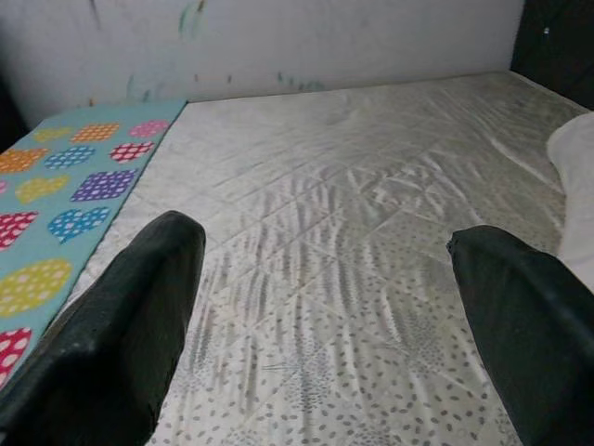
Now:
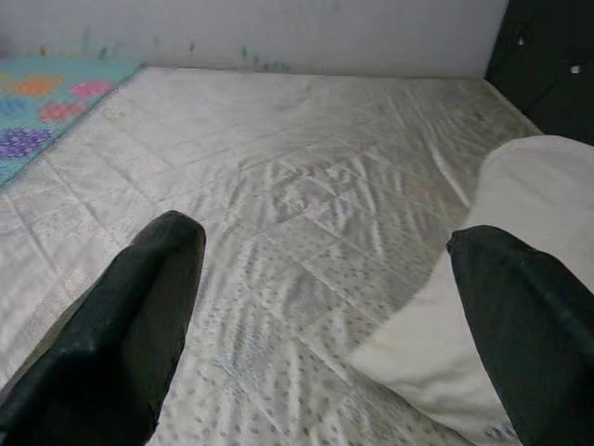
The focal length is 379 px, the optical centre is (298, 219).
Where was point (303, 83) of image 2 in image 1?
[343, 97]
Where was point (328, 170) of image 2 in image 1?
[403, 169]
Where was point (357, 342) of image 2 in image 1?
hidden
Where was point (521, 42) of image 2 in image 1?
[546, 31]
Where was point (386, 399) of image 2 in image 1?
hidden
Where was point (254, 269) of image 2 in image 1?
[382, 263]
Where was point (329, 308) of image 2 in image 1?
hidden
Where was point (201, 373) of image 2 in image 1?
[380, 357]
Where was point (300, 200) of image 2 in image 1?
[392, 198]
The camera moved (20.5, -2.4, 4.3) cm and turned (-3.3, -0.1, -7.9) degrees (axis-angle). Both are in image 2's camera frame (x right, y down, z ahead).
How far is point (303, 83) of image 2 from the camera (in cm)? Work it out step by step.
Same point in image 1: (343, 97)
Lens distortion: small
With the camera's turn undone = (343, 97) rotated by (3.3, 0.1, 7.9) degrees = (363, 80)
Disparity in x = 363 − 303 = 60 px
Pixels from centre = 363 − 298 = 65 px
Depth = (focal length × move right − pixels from centre × move ahead) / disparity = (379 × 20.5 − 65 × 4.3) / 60 = (7769.5 − 279.5) / 60 = 7490 / 60 = 124.8 cm
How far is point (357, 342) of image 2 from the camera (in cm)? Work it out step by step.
Same point in image 1: hidden, so can't triangulate
Depth by eye ≈ 51.0 cm
